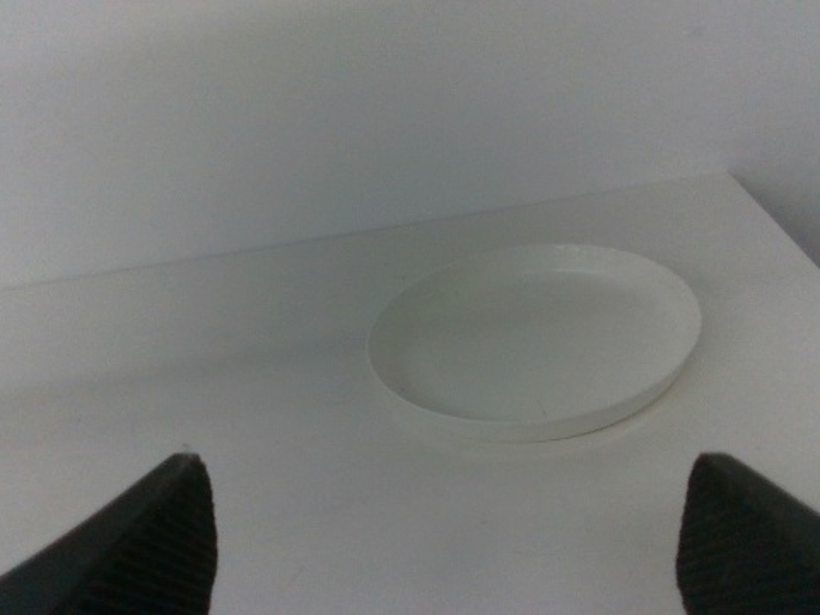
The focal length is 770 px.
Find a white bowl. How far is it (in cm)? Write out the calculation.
Position in the image: (533, 335)
Endpoints: (368, 343), (697, 343)
Size in the image = 697 − 368 = 329 px
True size ≈ 18.1 cm
Depth = focal length × true size ÷ size in the image = 770 × 18.1 ÷ 329 = 42.4 cm
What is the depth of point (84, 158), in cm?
60.8
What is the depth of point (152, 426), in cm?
45.3
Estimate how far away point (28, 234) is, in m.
0.644
